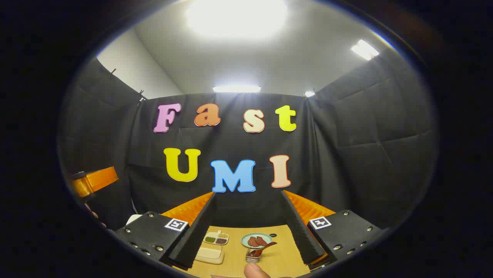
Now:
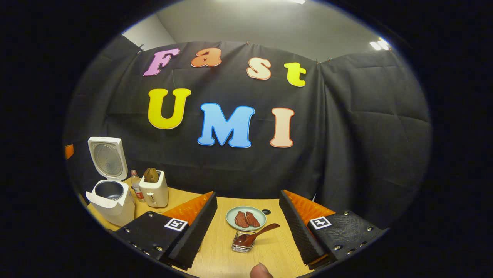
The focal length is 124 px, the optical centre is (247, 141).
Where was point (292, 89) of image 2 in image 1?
[285, 135]
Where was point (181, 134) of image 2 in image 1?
[198, 184]
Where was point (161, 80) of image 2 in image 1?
[172, 139]
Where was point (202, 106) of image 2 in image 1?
[212, 163]
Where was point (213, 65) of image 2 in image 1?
[214, 124]
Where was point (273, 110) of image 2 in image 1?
[271, 159]
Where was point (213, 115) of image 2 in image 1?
[221, 170]
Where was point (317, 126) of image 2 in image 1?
[310, 163]
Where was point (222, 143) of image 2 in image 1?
[232, 190]
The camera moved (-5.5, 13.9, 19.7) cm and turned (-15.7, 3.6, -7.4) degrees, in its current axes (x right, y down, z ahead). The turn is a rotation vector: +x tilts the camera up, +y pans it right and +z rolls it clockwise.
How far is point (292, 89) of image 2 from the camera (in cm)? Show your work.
In image 1: (285, 135)
Lens distortion: too large to triangulate
Depth by eye ≈ 82.6 cm
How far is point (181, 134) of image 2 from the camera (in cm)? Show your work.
In image 1: (198, 184)
Lens distortion: too large to triangulate
Depth by eye ≈ 73.3 cm
